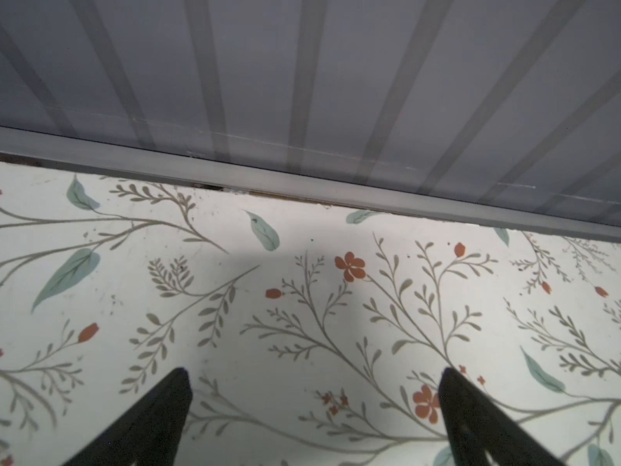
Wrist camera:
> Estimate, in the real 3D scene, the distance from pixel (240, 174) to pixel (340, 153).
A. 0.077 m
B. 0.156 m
A
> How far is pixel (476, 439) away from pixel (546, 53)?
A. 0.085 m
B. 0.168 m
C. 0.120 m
B
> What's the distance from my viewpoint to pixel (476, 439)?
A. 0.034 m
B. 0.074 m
B
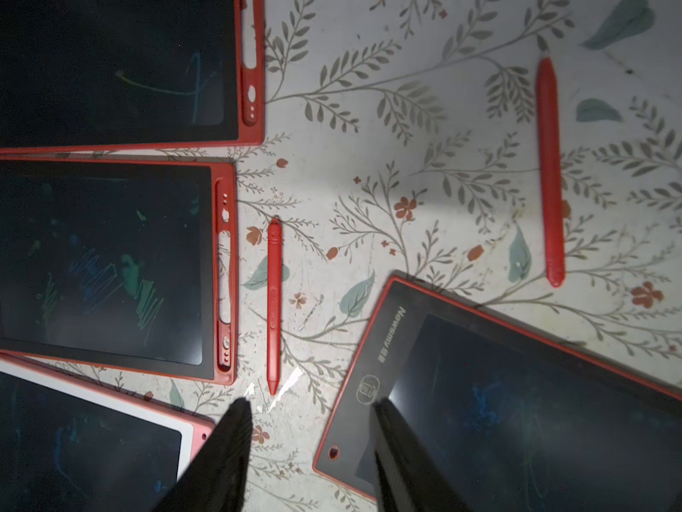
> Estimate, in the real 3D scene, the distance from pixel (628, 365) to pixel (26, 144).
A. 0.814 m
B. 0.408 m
B
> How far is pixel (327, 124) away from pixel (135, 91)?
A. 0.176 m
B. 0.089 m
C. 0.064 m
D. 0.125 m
D
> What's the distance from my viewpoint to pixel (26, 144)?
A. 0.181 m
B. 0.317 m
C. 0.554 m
A
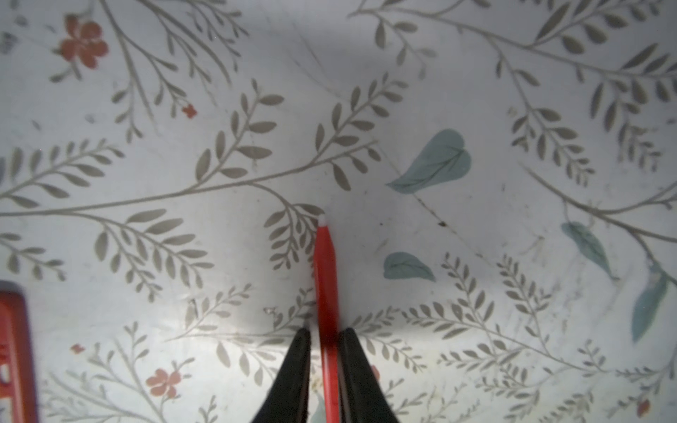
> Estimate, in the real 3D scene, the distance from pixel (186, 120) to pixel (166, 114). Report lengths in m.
0.006 m
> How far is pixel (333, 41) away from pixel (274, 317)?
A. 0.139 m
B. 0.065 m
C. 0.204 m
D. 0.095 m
D
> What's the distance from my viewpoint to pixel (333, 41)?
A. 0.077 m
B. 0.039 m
A
